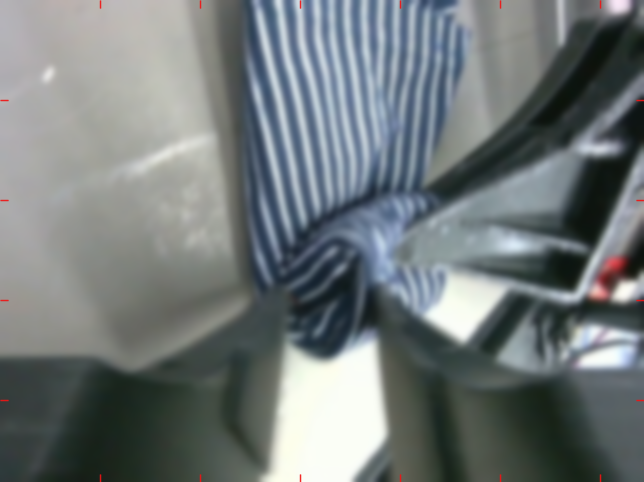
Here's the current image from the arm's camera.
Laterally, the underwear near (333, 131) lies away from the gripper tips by 1 millimeter to the right.
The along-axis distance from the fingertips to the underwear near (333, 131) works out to 46 millimeters.
